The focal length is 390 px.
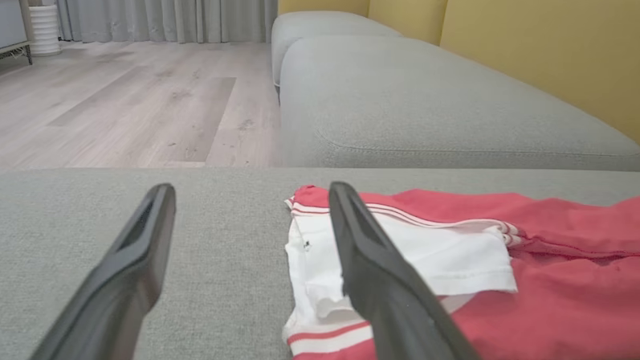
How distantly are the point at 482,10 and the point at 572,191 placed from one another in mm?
1050

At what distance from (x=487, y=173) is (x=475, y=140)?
0.184m

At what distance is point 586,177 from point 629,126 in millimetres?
406

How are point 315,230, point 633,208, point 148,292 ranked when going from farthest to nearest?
point 633,208, point 315,230, point 148,292

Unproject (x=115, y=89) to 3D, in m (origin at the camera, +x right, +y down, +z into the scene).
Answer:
(-1.080, -0.481, 1.916)

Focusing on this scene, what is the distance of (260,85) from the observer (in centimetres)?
212.5

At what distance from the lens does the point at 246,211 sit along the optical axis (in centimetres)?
34.0

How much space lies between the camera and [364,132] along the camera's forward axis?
0.636 metres

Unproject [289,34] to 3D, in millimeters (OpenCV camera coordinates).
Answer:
(-138, -660, 1753)

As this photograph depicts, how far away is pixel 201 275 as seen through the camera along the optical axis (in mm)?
262

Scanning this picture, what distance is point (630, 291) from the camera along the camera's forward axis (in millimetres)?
260

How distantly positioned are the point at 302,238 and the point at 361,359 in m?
0.103

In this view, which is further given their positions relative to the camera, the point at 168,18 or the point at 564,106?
the point at 168,18

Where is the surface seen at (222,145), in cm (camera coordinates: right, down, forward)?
(-34.9, -12.2, 136.7)

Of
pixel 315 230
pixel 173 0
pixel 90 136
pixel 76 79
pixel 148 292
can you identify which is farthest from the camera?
pixel 173 0

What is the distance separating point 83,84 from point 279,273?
2200 millimetres

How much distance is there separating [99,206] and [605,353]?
0.368m

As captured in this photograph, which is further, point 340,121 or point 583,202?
point 340,121

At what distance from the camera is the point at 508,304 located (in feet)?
0.799

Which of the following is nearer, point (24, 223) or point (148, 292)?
point (148, 292)

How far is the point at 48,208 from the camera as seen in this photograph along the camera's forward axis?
0.325 meters

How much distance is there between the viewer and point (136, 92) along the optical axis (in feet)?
6.184

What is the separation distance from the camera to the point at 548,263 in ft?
0.924
